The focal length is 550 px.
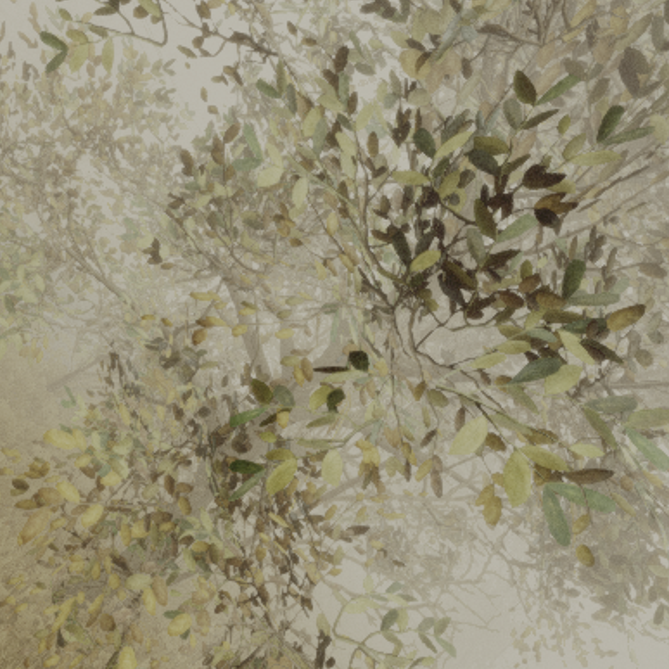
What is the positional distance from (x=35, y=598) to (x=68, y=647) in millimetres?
3342

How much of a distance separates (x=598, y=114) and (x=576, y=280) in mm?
1939

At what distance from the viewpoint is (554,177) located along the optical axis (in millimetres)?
2161

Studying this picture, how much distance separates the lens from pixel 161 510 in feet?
13.6

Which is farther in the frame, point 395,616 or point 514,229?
point 395,616

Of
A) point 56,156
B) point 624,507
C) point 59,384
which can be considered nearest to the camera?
point 624,507

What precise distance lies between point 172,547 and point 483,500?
2.26m

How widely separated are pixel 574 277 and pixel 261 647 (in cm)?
304

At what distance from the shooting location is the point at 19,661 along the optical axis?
5900mm

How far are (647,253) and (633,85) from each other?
2328 mm

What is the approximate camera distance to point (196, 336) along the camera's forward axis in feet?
7.68

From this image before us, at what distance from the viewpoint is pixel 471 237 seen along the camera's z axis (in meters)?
2.24

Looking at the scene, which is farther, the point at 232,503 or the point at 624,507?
the point at 232,503

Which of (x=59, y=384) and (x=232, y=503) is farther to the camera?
(x=59, y=384)

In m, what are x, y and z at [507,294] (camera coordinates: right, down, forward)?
(0.68, -0.18, 2.36)

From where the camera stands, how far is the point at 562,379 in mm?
2060

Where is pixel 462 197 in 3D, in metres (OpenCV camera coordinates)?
(0.52, -0.59, 2.34)

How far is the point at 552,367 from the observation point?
2.09 meters

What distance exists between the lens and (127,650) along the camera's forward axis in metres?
3.26

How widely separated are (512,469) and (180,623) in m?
2.60

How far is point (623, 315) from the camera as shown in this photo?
197 cm

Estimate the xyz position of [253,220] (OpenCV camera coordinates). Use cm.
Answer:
(-73, -102, 473)

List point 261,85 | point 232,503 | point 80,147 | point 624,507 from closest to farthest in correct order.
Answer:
1. point 261,85
2. point 624,507
3. point 232,503
4. point 80,147
